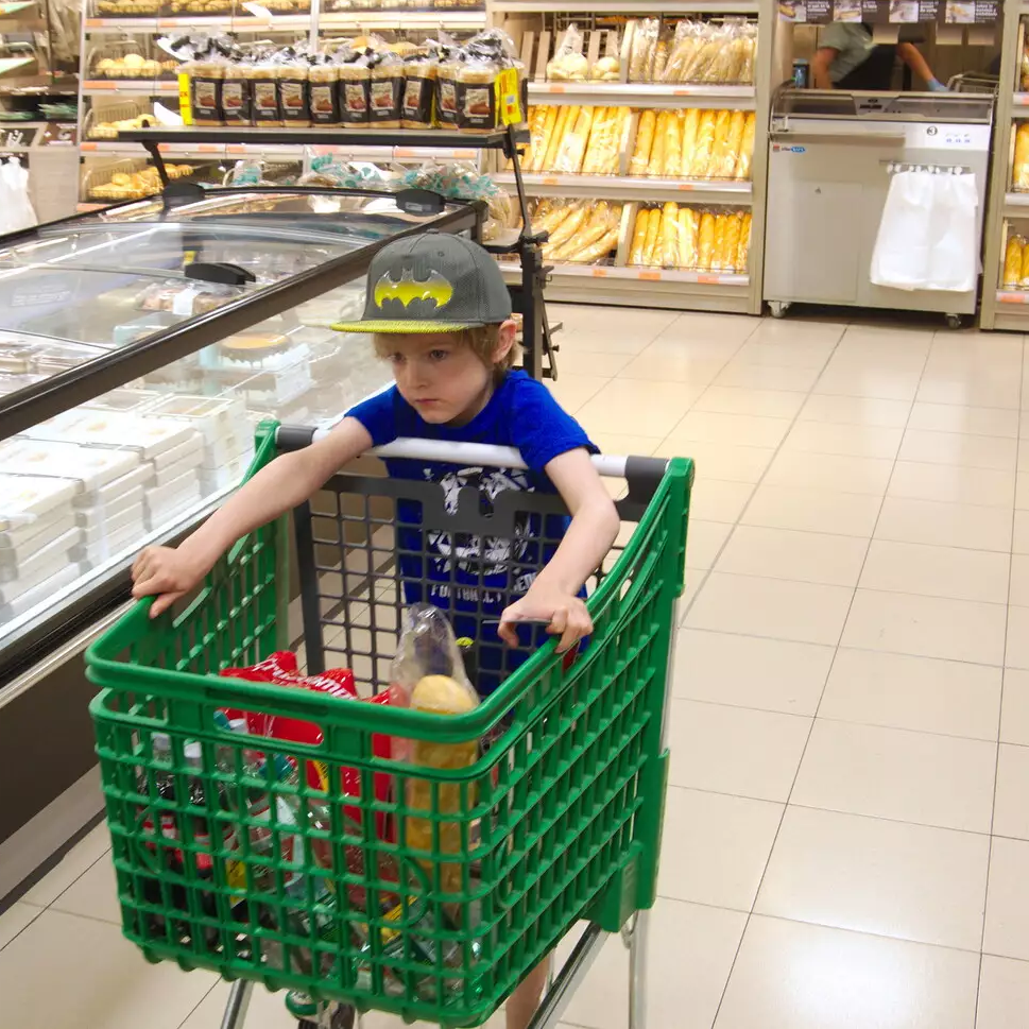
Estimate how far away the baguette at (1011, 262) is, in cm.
658.6
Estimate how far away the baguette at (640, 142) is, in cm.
714.1
